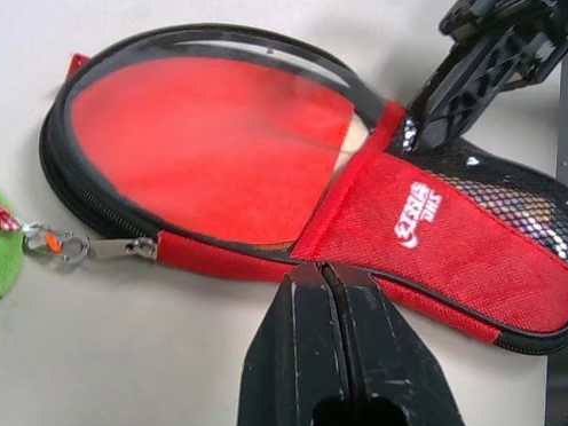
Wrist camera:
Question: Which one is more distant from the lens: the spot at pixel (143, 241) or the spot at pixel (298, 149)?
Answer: The spot at pixel (298, 149).

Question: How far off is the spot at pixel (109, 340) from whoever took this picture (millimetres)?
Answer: 163 mm.

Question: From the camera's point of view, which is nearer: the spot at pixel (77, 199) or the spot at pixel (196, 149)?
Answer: The spot at pixel (77, 199).

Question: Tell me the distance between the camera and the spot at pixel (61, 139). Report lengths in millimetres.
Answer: 194 mm.

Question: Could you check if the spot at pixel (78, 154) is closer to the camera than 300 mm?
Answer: Yes.

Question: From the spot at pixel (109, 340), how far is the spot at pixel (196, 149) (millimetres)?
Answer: 96 mm.

